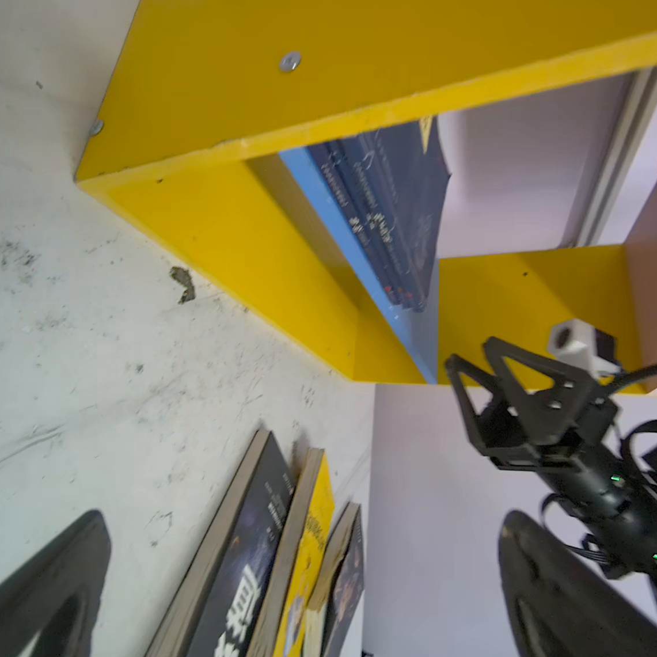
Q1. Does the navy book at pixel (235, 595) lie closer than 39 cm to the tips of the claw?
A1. yes

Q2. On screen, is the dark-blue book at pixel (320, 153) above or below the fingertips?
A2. above

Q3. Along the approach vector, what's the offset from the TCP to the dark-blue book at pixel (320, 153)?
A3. 13.3 cm

